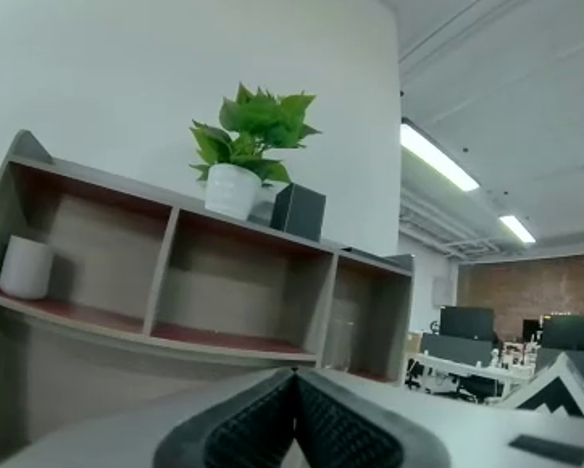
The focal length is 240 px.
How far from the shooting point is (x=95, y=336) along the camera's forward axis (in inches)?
14.11

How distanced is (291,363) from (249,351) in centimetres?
17.8

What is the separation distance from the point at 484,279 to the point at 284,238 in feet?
18.273

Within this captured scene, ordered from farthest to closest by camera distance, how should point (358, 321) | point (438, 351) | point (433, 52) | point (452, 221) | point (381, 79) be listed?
1. point (452, 221)
2. point (438, 351)
3. point (433, 52)
4. point (381, 79)
5. point (358, 321)

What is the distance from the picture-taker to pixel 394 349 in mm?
553

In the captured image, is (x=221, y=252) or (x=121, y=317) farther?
(x=221, y=252)

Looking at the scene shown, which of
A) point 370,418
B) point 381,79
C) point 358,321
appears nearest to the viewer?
point 370,418

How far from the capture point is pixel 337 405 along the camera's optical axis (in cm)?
7.3

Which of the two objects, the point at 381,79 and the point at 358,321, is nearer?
the point at 358,321

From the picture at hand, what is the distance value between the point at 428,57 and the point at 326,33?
44.19 inches

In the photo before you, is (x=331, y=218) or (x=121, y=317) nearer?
(x=121, y=317)

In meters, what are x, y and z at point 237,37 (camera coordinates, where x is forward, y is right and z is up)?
(0.621, -0.161, 0.595)

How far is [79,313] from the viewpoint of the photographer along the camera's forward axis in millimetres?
311

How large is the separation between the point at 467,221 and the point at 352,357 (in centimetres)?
405.4

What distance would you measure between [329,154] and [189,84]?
1.380 feet

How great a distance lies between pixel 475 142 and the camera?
2022 mm

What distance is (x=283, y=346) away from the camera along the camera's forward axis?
0.464m

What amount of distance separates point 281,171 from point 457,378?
345.9 centimetres

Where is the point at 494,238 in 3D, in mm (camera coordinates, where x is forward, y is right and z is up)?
(3723, 3723, -22)

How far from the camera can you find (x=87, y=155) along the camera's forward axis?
0.418 meters

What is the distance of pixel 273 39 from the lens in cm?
67.6

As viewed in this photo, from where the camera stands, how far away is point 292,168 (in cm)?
62.6

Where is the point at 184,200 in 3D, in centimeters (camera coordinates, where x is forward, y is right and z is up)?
(49.0, -22.7, 7.2)
